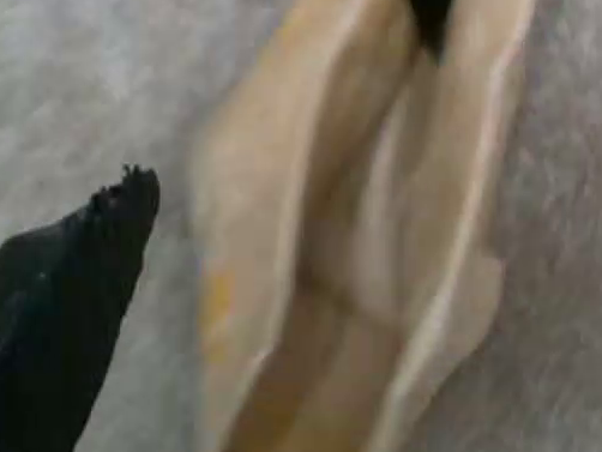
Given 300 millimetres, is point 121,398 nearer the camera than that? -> yes
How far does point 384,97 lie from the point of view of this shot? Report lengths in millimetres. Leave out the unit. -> 139
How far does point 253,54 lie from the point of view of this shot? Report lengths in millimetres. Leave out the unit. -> 177
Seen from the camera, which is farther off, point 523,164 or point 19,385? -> point 523,164
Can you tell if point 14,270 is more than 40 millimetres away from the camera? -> yes
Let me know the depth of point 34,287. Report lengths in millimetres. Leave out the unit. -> 88
